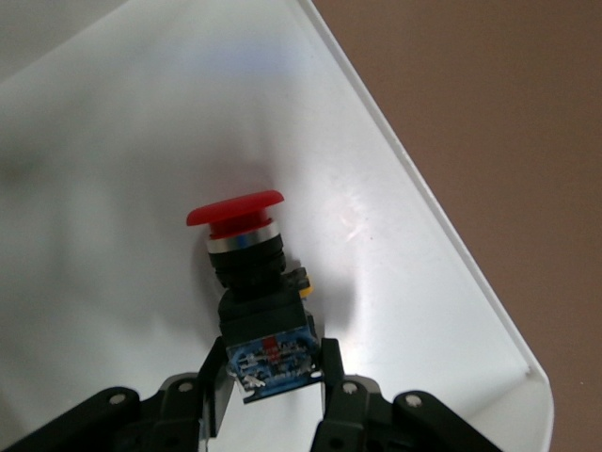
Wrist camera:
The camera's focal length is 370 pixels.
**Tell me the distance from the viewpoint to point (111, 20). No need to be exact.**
15cm.

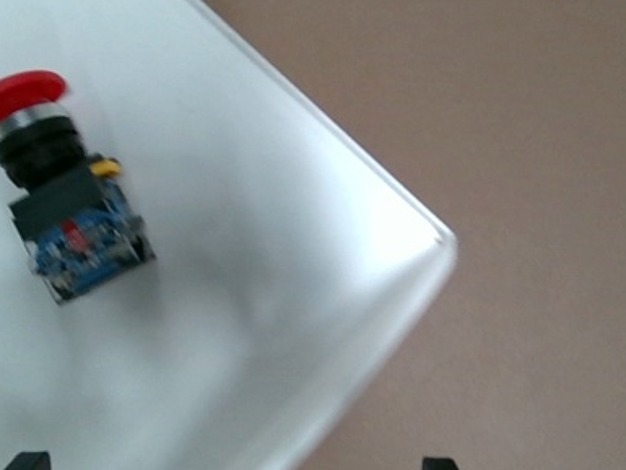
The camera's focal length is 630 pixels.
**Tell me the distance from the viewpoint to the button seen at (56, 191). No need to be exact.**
21cm.

